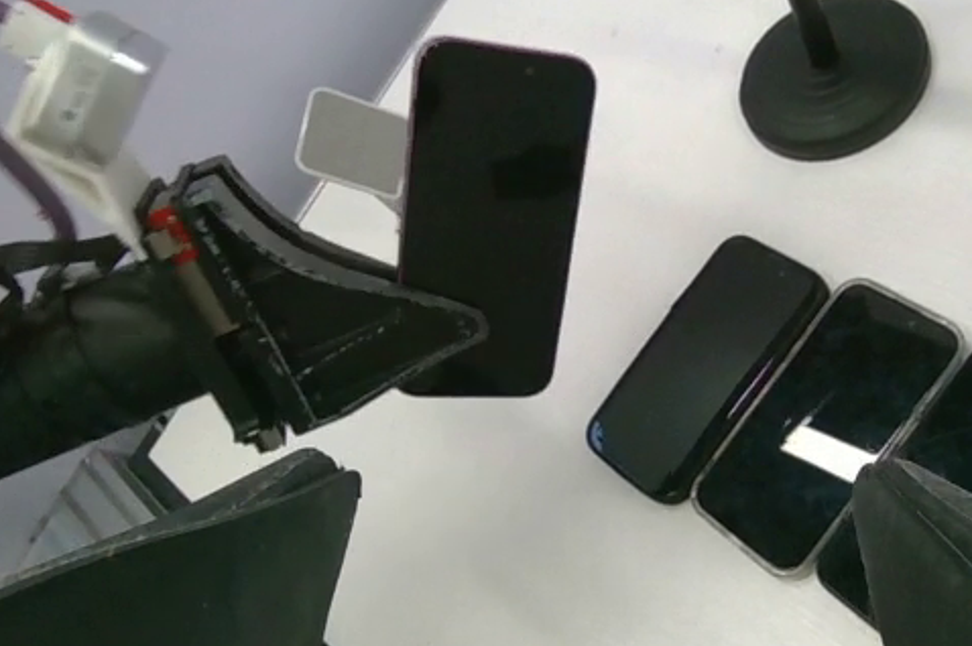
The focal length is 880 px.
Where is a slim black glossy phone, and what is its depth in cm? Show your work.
Position in the image: (865, 368)
Endpoints: (738, 540), (910, 306)
Size in the image = sqrt((910 - 738)**2 + (540 - 306)**2) = 290 px
Actual size ~ 14.7 cm
Depth = focal length * actual size / size in the image = 880 * 14.7 / 290 = 44.6 cm
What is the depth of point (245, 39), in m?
0.694
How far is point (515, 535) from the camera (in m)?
0.513
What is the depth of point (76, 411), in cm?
31.0
